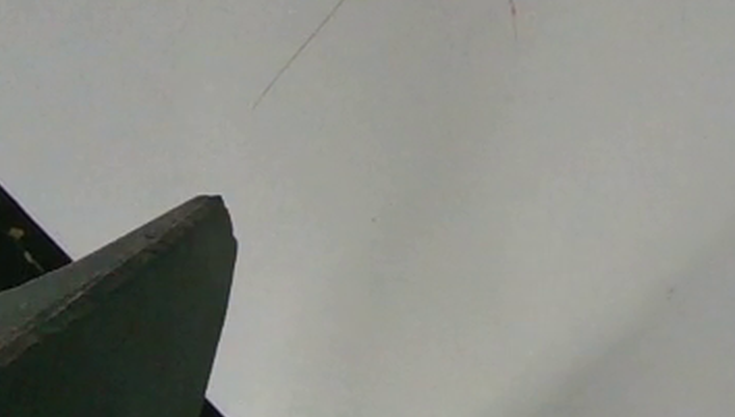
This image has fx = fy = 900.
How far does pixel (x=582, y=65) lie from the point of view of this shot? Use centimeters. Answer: Somewhere near 23.6 cm.
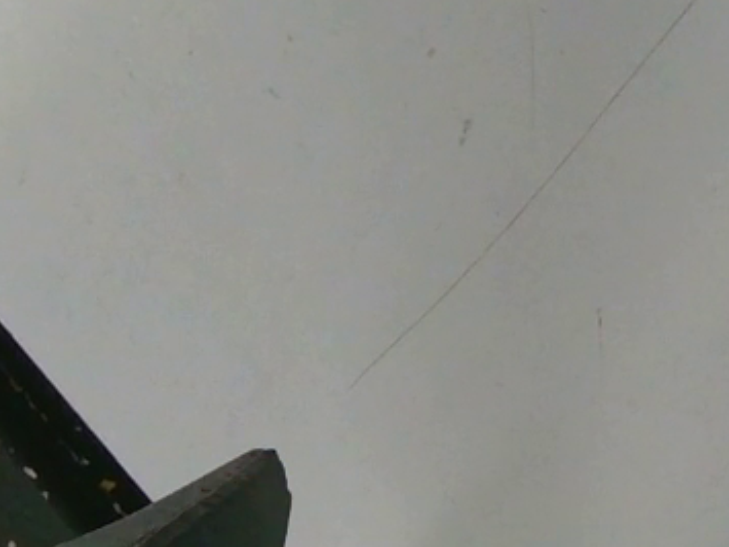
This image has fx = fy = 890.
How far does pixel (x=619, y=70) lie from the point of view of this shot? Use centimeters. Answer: Somewhere near 25.3 cm.
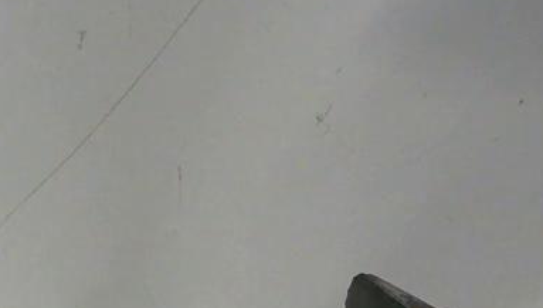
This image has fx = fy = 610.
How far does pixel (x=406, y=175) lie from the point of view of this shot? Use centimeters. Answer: Somewhere near 24.9 cm.
